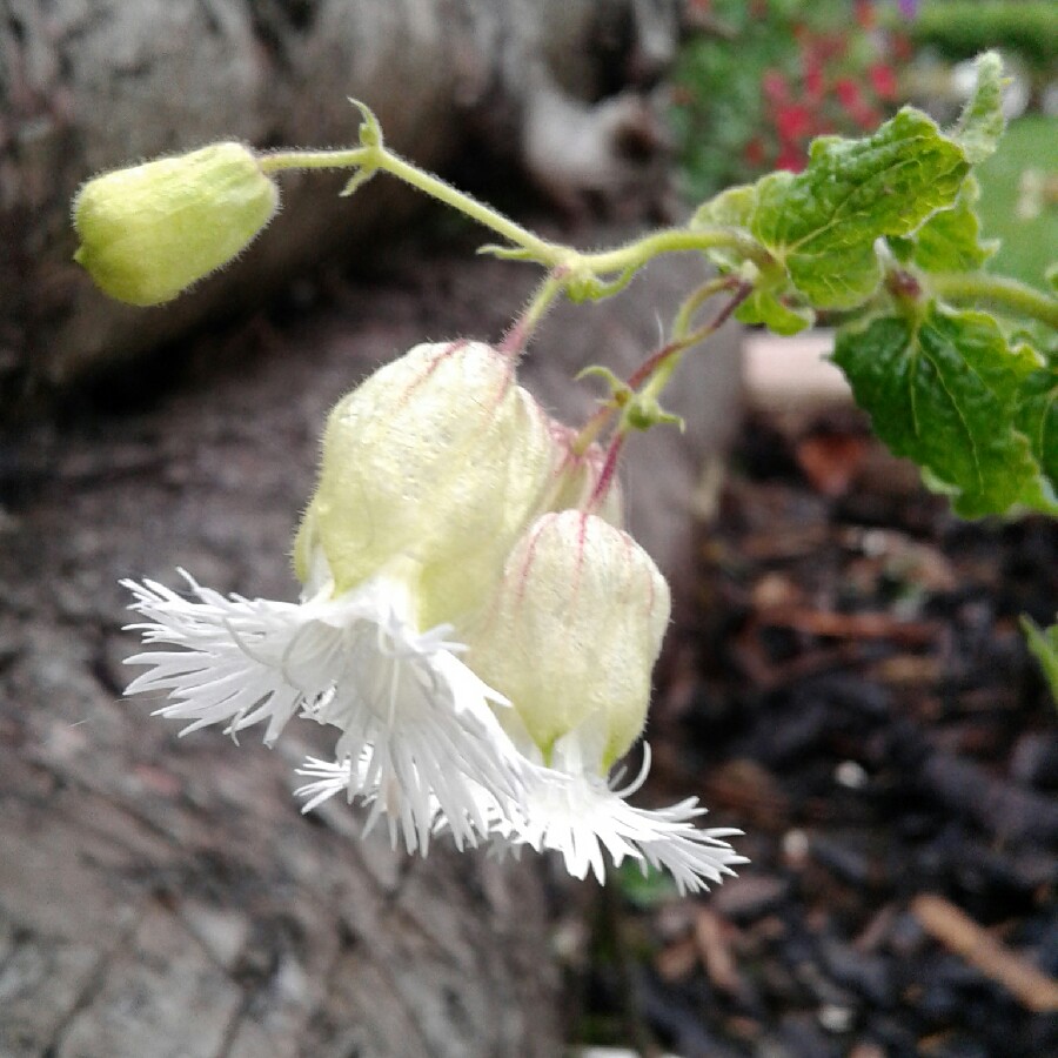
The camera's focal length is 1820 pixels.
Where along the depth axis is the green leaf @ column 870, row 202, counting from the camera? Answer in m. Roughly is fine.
0.15 meters.
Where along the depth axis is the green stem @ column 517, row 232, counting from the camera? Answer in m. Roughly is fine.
0.14 meters.
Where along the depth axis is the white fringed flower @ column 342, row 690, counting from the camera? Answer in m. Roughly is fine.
0.13 meters.
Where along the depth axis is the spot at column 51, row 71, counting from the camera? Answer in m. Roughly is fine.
0.20 meters.
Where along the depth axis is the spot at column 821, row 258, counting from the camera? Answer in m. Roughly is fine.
0.16 meters.
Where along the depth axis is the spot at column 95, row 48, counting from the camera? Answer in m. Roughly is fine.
0.21 meters.
